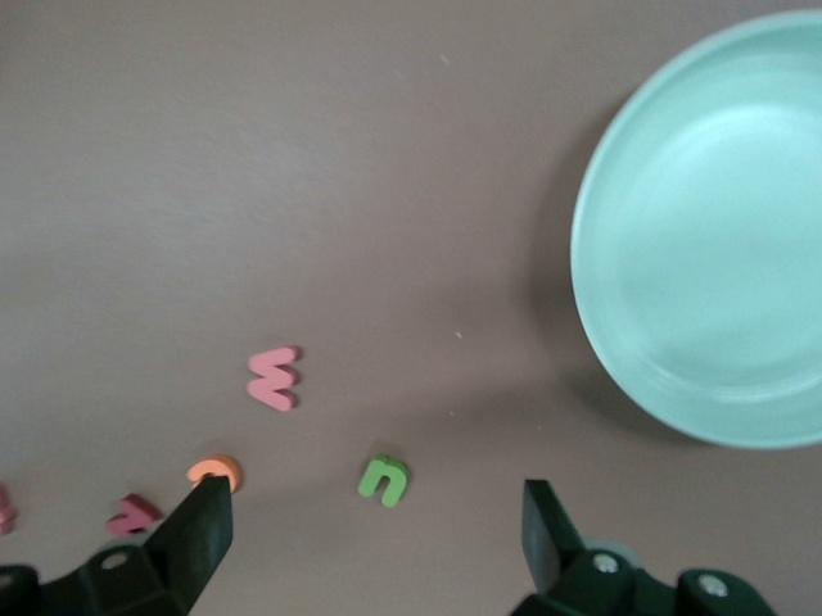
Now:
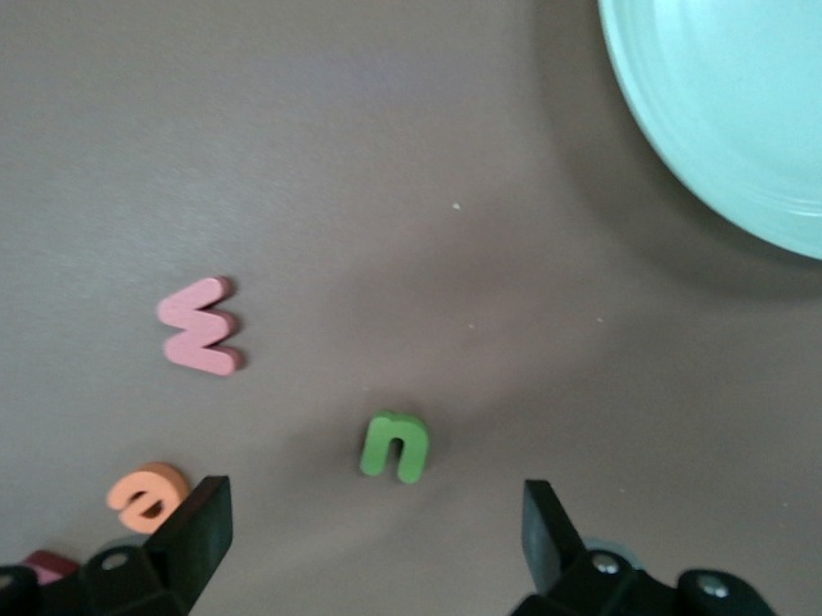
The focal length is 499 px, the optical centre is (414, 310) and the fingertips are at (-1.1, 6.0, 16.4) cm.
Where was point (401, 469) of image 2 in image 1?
[384, 497]
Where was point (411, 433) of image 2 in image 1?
[396, 474]
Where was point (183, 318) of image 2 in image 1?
[263, 370]
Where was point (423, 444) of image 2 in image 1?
[402, 484]
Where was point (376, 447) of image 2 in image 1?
[371, 479]
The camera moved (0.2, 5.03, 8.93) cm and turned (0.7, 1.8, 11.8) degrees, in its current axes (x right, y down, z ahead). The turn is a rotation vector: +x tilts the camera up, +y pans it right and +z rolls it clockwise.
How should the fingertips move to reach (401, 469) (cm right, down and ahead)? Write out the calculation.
Same point in image 1: (384, 497)
Lens distortion: small
With the camera's turn undone = (384, 497) rotated by (-0.7, -1.8, -11.8) degrees = (408, 508)
Shift in y = 508 - 469 = 39 px
Pixels from centre = 508 - 310 = 198 px
Depth = (focal length * move down - pixels from centre * move ahead) / shift = (499 * 5.03 - 198 * 8.93) / 39 = (2509.97 - 1768.14) / 39 = 741.83 / 39 = 19.0 cm
Right of the camera = (x - centre x) * depth / focal length = (401 - 414) * 19.0 / 499 = -0.5 cm
Down from the camera = (y - centre y) * depth / focal length = (469 - 310) * 19.0 / 499 = 6.1 cm
Offset = (right, down, depth) - fingertips = (-0.5, 6.1, 19.0) - (-1.1, 6.0, 16.4) = (0.6, 0.1, 2.6) cm
If I closed now, would that point be between the fingertips? no
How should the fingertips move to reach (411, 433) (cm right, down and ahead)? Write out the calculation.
Same point in image 1: (396, 474)
Lens distortion: small
With the camera's turn undone = (396, 474) rotated by (-0.7, -1.8, -11.8) degrees = (415, 483)
Shift in y = 483 - 433 = 50 px
Pixels from centre = 483 - 310 = 173 px
Depth = (focal length * move down - pixels from centre * move ahead) / shift = (499 * 5.03 - 173 * 8.93) / 50 = (2509.97 - 1544.89) / 50 = 965.08 / 50 = 19.3 cm
Right of the camera = (x - centre x) * depth / focal length = (411 - 414) * 19.3 / 499 = -0.1 cm
Down from the camera = (y - centre y) * depth / focal length = (433 - 310) * 19.3 / 499 = 4.8 cm
Offset = (right, down, depth) - fingertips = (-0.1, 4.8, 19.3) - (-1.1, 6.0, 16.4) = (1.0, -1.2, 2.9) cm
If I closed now, would that point be between the fingertips? no
